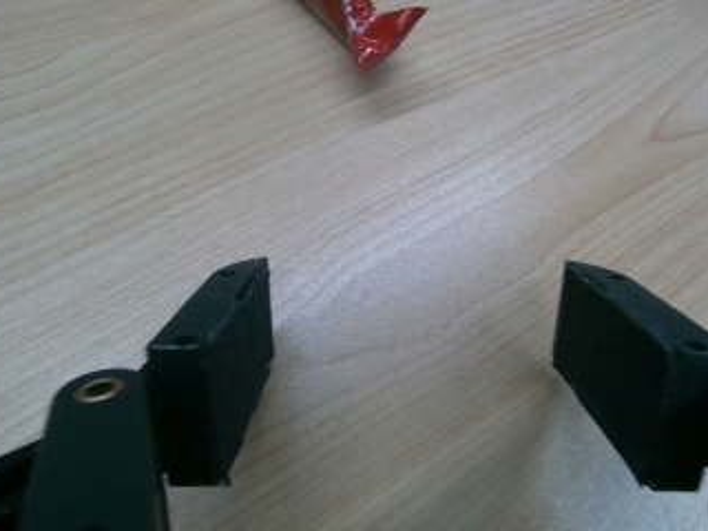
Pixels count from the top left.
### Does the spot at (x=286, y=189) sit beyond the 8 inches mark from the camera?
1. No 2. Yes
1

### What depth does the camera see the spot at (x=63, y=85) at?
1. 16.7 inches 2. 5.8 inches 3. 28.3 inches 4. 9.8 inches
2

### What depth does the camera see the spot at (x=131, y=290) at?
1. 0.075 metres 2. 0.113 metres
2

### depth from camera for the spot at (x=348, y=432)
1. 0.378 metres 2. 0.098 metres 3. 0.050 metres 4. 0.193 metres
2

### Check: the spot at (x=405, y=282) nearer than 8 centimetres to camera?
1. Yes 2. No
2

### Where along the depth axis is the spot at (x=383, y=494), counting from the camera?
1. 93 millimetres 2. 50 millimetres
1

